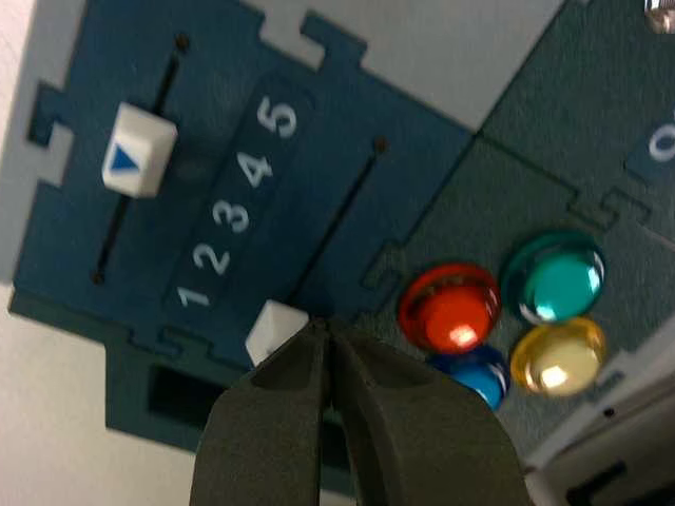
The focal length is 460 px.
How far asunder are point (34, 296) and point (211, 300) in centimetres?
5.3

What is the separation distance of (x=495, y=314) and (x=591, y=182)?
4.7 cm

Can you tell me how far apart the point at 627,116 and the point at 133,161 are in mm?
129

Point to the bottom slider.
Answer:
(274, 332)

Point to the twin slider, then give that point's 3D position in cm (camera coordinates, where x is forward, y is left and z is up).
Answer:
(138, 149), at (10.0, 4.5, 2.4)

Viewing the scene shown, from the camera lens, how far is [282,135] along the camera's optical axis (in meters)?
0.119

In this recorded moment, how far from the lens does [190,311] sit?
139mm

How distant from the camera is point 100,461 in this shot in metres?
0.284

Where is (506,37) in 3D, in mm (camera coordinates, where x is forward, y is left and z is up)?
(116, -41, 53)

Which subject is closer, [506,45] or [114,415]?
[506,45]

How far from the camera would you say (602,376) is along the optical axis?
0.175 metres

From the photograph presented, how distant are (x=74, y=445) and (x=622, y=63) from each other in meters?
0.333

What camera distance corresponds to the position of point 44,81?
104 mm

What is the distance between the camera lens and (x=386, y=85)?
4.61 inches

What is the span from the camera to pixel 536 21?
0.378ft

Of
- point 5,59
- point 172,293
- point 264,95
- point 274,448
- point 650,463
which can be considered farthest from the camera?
point 650,463

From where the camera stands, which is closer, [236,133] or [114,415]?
[236,133]

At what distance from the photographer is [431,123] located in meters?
0.123

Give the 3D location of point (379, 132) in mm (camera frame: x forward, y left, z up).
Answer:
(122, -11, 32)
